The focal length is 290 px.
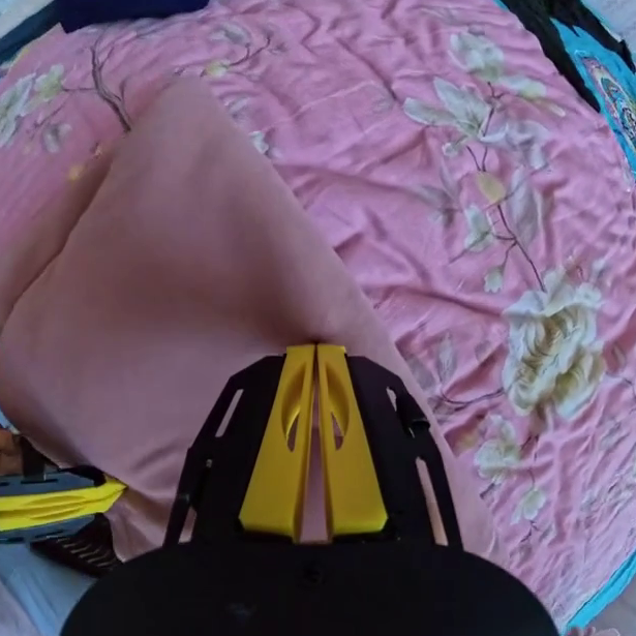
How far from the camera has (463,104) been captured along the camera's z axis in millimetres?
230

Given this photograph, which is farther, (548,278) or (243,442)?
(548,278)

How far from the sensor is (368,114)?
219 mm

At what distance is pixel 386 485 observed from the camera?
62mm

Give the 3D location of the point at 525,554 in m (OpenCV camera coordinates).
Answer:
(0.254, 0.274, 0.217)

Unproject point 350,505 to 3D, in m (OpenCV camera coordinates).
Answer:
(0.008, 0.043, 0.058)

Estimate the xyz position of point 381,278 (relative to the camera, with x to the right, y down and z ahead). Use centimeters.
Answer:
(4.8, -3.0, 21.7)

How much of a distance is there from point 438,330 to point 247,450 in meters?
0.19

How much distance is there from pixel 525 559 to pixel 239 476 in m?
0.40

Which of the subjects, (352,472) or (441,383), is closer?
(352,472)

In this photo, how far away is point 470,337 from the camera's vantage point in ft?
0.74

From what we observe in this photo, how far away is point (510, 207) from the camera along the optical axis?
235mm

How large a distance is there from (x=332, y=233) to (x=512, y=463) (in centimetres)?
26.4

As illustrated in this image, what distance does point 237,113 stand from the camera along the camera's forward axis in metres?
0.20

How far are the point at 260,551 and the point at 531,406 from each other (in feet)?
0.95

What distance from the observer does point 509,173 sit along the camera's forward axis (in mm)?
235

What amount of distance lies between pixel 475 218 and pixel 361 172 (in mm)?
108

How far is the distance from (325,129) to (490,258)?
17.8cm

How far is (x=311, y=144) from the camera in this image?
211mm

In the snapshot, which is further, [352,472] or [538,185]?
[538,185]

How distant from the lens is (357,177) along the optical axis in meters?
0.22
